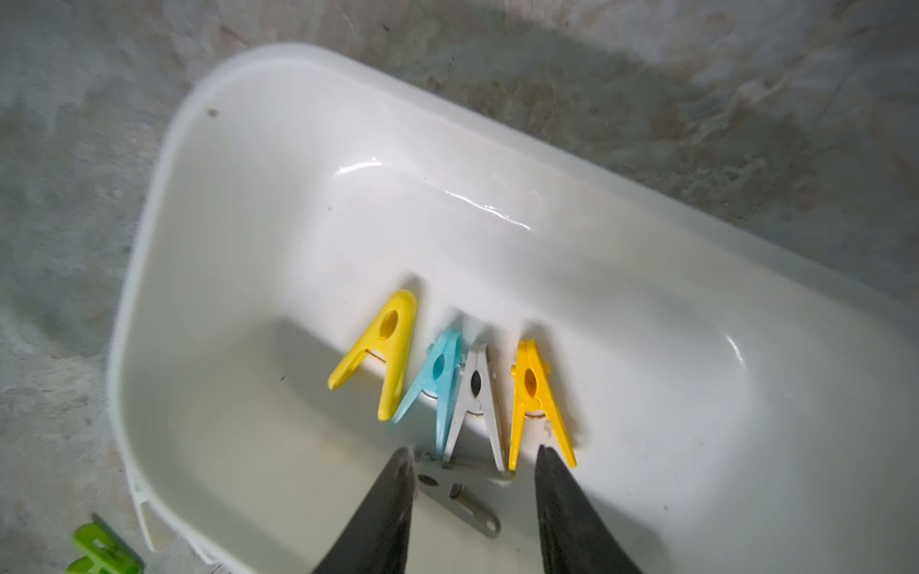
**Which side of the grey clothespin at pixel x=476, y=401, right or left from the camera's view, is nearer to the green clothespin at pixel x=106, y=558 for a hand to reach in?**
left

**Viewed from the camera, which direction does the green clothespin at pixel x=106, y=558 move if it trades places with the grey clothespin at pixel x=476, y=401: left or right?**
right

